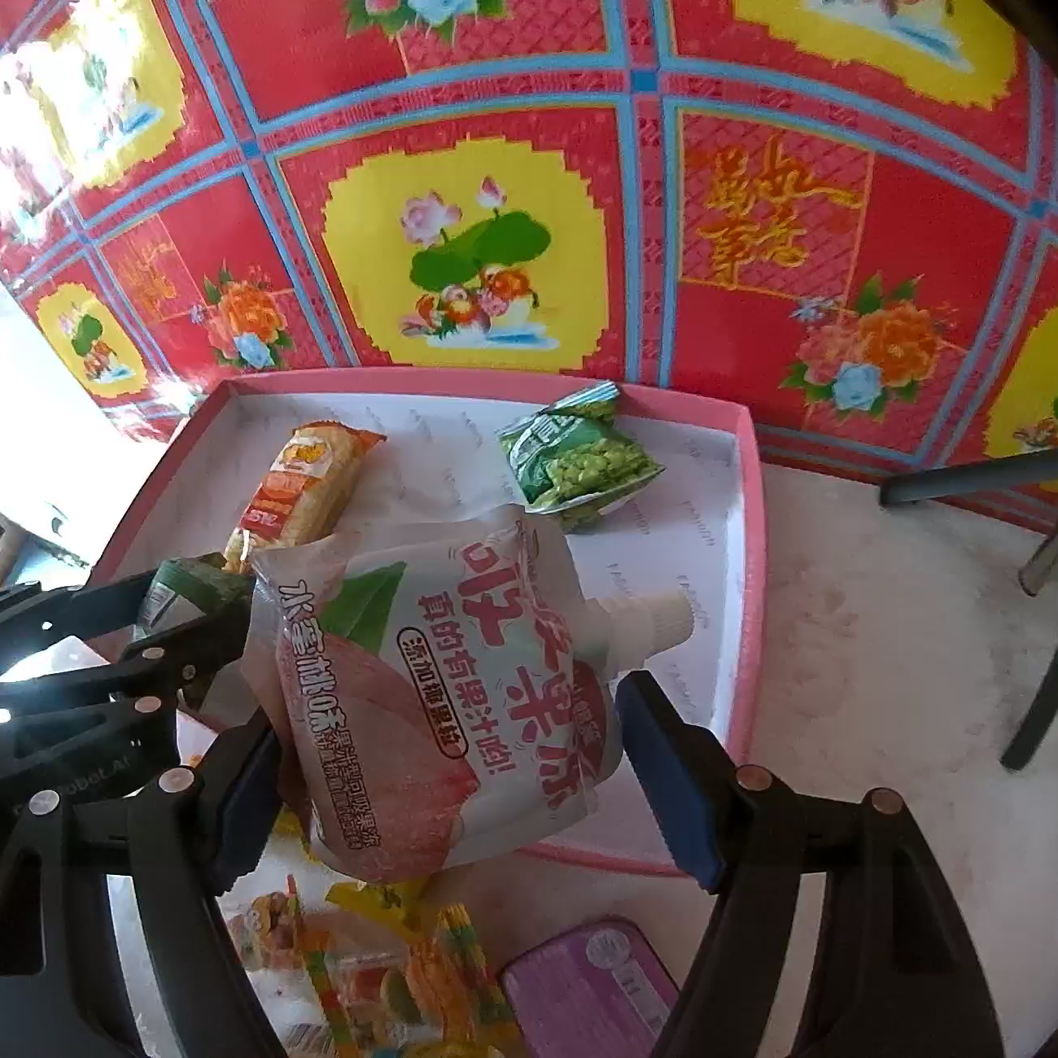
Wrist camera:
If objects in the photo were listed from top to bottom, which of the green pea packet at x=574, y=468 or the pink jelly pouch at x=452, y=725 would come earlier? Answer: The green pea packet.
In a depth map from this camera where larger values mean farther, would the green pea packet at x=574, y=468 have a smaller value than the pink jelly pouch? Answer: No.
